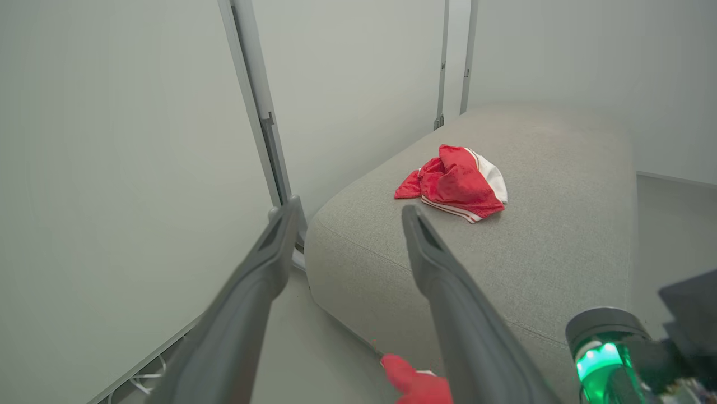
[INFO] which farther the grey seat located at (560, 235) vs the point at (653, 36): The point at (653, 36).
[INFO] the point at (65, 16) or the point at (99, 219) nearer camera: The point at (65, 16).
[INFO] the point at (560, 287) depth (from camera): 0.356 m.
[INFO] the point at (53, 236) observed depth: 0.432 m.
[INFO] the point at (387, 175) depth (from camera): 0.664 m.
